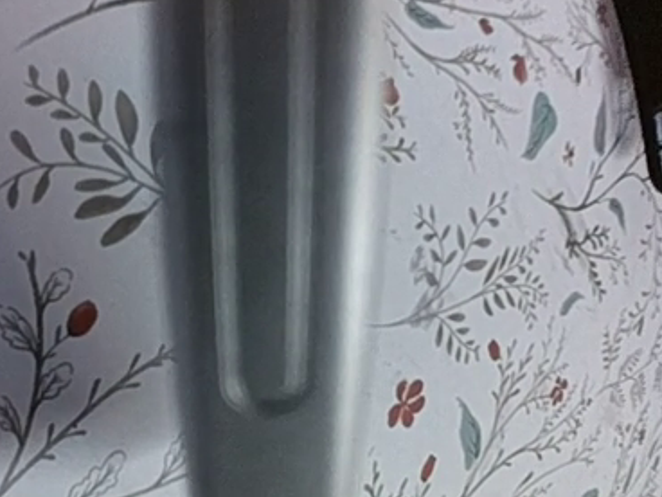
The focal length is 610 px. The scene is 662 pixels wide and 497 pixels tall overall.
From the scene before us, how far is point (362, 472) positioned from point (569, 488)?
0.522ft

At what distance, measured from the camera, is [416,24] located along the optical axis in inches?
7.09

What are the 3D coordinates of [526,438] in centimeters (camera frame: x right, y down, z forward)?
(8.3, 7.8, 24.0)

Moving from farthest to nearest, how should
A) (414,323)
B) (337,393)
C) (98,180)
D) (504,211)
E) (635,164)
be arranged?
(635,164), (504,211), (414,323), (337,393), (98,180)

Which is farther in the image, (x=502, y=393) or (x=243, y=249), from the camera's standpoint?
(x=502, y=393)

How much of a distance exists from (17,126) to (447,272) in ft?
0.445

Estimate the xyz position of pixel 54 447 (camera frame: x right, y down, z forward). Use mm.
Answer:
(-57, 42, 115)

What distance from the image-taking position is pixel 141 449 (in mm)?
128

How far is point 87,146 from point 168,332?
1.74 inches

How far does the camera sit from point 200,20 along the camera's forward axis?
13.4 cm

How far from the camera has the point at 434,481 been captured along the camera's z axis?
7.88 inches

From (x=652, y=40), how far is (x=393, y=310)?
0.678 feet

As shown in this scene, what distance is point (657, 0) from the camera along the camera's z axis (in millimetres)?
262

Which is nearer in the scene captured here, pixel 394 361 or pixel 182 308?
pixel 182 308

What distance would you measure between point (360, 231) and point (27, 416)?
9.8 cm

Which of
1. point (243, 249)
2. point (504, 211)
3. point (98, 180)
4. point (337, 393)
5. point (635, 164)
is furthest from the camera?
point (635, 164)

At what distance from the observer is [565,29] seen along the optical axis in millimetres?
245

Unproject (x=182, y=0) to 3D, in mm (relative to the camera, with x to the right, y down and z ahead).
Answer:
(-33, -56, 129)

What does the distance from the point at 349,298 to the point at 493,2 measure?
12.3 centimetres

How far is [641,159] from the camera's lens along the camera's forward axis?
308 millimetres

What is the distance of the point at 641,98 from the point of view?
0.914 feet

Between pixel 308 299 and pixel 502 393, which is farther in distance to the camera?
pixel 502 393

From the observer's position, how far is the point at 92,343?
4.72 inches
